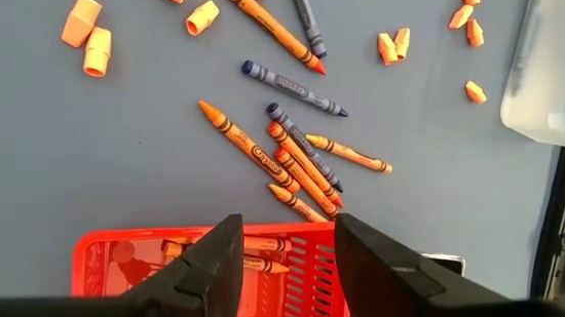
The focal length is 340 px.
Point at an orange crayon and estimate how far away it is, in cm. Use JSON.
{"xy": [239, 139], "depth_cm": 21.3}
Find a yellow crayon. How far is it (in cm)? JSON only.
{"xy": [319, 142], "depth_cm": 24.3}
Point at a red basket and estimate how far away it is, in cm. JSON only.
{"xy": [293, 314], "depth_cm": 23.6}
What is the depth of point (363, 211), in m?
0.280
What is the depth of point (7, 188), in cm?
16.4
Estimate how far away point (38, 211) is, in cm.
17.1
